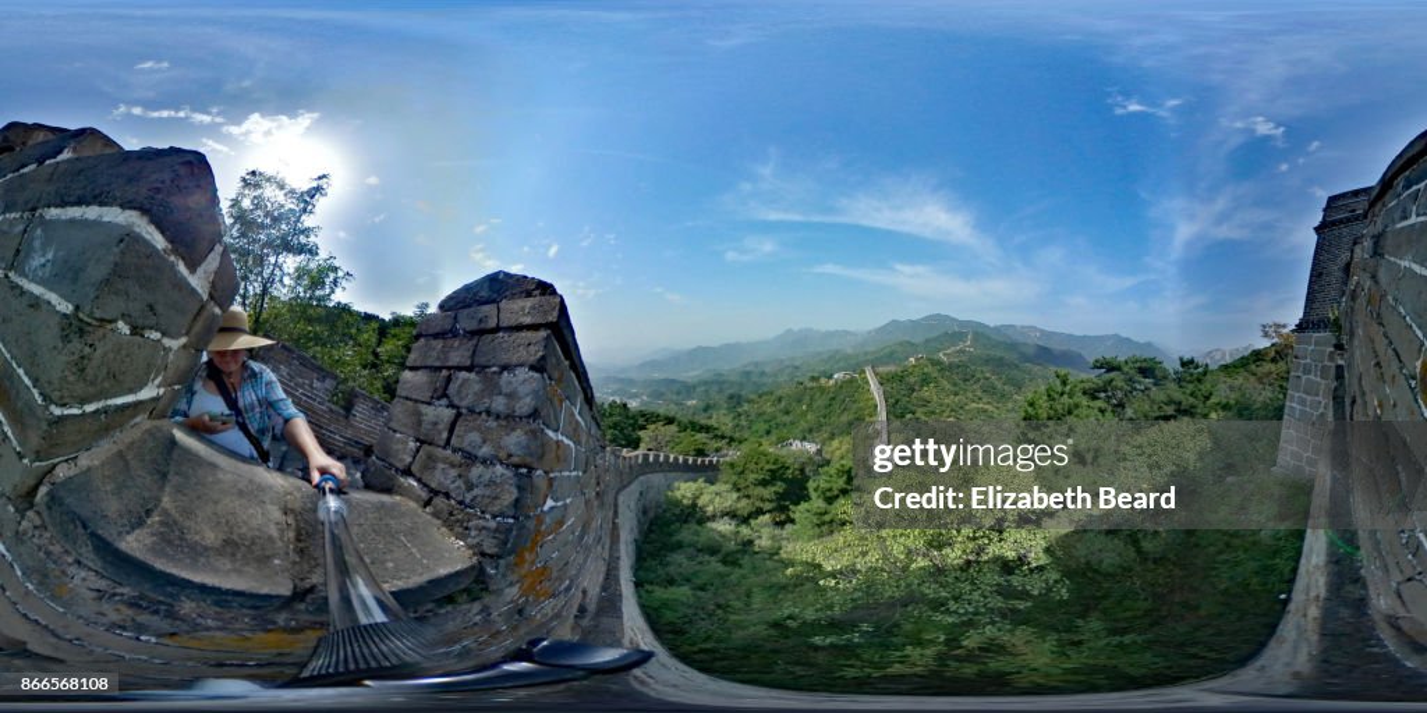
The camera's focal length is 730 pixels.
Q1. How far back from the lens is the blue striped shirt in cm?
A1. About 281 centimeters.

Q2. Which has the lower depth value, the brick parapet at pixel (510, 457) or the camera strap?
A2. The camera strap.

Q3. How far away from the viewer does the woman sit in cm?
A3. About 281 centimeters.

Q4. Could you estimate how much farther the spot at (439, 476) is from the camera than the spot at (166, 176) in cm?
A4. About 90 centimeters.

